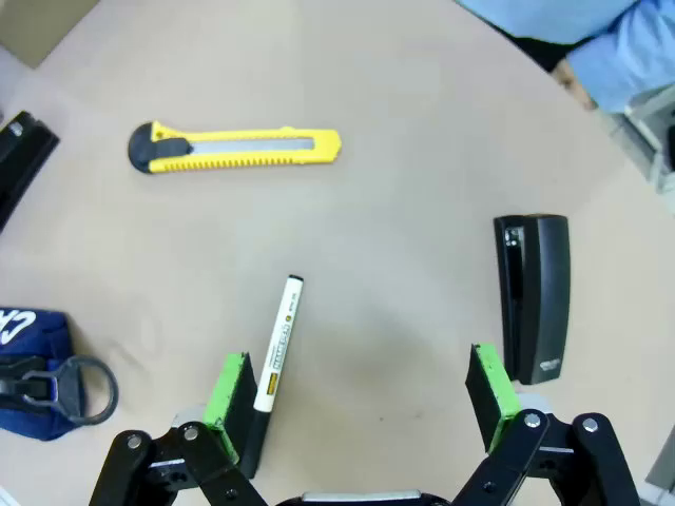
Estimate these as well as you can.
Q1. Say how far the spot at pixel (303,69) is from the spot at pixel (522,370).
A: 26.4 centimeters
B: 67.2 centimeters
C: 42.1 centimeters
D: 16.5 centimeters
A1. A

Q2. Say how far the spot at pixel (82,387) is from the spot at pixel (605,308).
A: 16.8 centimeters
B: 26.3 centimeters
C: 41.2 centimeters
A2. C

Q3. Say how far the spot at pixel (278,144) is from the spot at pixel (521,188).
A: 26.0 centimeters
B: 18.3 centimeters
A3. B

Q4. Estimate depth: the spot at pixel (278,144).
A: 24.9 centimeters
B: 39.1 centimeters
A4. A

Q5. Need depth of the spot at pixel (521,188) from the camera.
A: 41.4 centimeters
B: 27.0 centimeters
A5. B

